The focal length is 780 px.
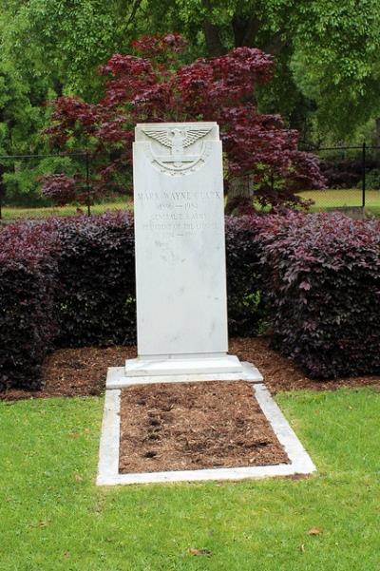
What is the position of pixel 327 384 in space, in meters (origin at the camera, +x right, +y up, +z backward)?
(1.28, -0.92, -7.29)

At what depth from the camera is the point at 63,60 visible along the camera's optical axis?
18672mm

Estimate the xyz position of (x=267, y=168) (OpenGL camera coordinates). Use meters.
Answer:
(1.11, 1.67, -11.16)

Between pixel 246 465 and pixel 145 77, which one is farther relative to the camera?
pixel 145 77

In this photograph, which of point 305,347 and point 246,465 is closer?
point 246,465

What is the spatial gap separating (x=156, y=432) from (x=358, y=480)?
5.37 ft

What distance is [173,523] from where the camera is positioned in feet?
14.4

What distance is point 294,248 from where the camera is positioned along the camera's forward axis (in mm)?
7445

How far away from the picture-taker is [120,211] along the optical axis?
9977 millimetres

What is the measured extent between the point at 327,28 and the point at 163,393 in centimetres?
1279

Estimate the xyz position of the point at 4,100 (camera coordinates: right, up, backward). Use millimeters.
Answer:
(-6228, 6212, -26203)

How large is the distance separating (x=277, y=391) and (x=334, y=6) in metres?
12.3

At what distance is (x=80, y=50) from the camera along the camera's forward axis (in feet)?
58.0

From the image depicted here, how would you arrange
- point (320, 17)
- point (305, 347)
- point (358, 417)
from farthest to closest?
point (320, 17), point (305, 347), point (358, 417)

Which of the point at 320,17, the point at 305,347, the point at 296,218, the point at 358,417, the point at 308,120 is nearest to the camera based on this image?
the point at 358,417

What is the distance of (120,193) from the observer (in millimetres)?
13938

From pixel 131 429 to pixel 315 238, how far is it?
267 centimetres

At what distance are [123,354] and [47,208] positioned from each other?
22704 mm

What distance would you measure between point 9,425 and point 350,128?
22.7 metres

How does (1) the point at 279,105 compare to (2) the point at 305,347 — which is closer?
(2) the point at 305,347

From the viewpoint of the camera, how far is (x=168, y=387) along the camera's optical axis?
23.2 feet

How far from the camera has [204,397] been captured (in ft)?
22.0

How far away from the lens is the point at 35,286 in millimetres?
7133
